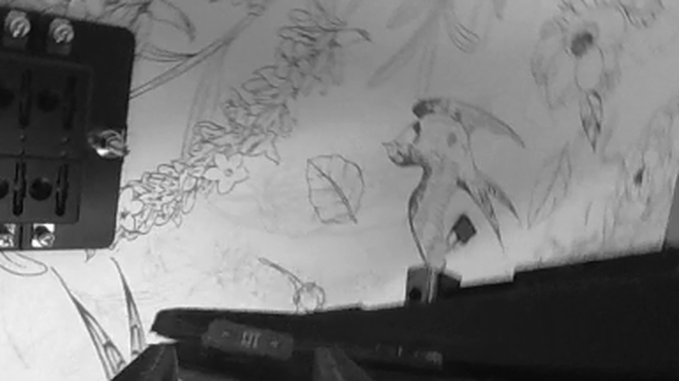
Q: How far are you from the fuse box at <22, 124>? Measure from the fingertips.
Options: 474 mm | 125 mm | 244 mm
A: 125 mm
